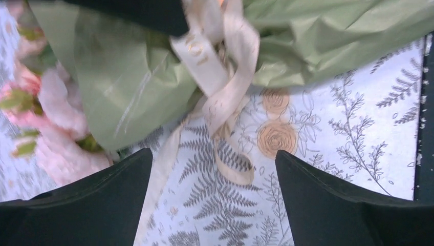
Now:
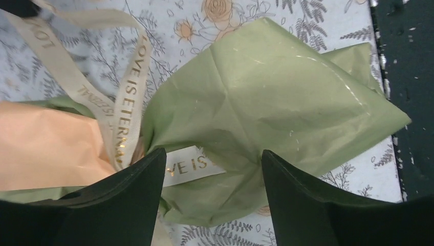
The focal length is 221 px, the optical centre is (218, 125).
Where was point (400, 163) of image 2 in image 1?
[423, 123]
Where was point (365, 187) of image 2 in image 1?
[380, 143]
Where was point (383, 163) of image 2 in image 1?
[404, 121]
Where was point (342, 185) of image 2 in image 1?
[356, 138]
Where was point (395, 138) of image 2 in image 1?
[424, 96]
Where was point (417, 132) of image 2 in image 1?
out of view
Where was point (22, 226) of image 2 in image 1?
on the gripper
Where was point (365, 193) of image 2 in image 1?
[378, 150]
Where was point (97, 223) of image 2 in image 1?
on the gripper
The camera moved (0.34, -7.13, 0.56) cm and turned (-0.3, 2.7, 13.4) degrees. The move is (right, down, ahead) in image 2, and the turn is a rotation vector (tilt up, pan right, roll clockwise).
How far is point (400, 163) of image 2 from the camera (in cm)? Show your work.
Match in image 1: (423, 123)
Lens distortion: small
Without the rotation = (423, 123) rotated by (0.3, -2.7, -13.4) degrees = (399, 78)
Shift in y = 78 - 163 = -85 px
Pixels from centre = 78 - 125 = -47 px
Depth = (focal length × move down - pixels from centre × move ahead) / shift = (221 × (-7.13) - (-47) × 0.56) / (-85) = (-1575.73 - (-26.32)) / (-85) = -1549.41 / (-85) = 18.2 cm
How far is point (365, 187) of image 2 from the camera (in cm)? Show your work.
Match in image 1: (380, 143)
Lens distortion: small
Without the rotation = (380, 143) rotated by (0.3, -2.7, -13.4) degrees = (364, 106)
Shift in y = 106 - 187 = -81 px
Pixels from centre = 106 - 125 = -19 px
Depth = (focal length × move down - pixels from centre × move ahead) / shift = (221 × (-7.13) - (-19) × 0.56) / (-81) = (-1575.73 - (-10.64)) / (-81) = -1565.09 / (-81) = 19.3 cm
